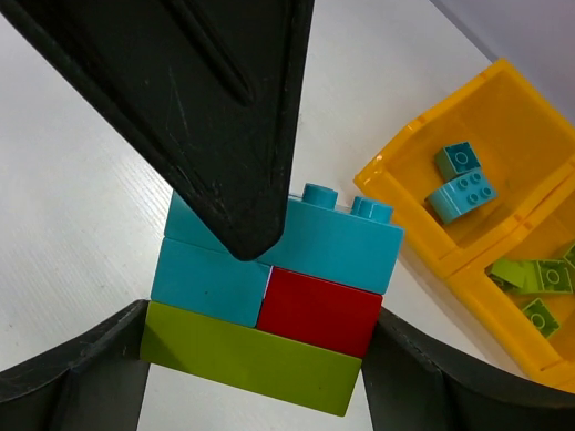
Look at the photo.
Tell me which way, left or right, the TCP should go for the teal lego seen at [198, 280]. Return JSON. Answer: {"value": "left"}
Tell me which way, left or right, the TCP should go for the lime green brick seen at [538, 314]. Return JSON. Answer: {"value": "right"}
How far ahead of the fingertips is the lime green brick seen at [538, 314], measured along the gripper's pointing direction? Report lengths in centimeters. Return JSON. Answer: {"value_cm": 13.1}
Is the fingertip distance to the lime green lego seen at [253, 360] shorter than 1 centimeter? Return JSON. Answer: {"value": false}
